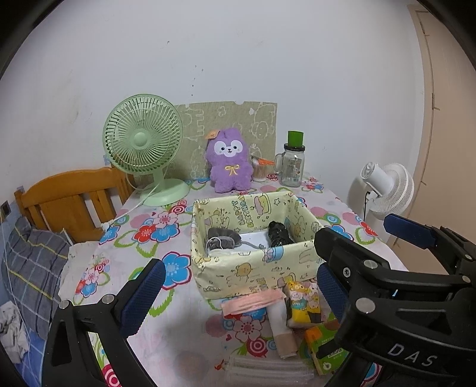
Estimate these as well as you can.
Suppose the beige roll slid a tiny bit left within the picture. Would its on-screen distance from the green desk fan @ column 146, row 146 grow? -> no
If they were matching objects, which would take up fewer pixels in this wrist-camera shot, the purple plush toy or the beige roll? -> the purple plush toy
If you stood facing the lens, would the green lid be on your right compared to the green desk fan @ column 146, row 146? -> no
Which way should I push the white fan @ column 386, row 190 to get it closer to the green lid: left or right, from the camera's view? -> left
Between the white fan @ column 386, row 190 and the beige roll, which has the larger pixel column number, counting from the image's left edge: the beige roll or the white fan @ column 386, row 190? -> the white fan
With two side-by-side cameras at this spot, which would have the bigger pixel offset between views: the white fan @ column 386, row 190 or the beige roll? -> the beige roll
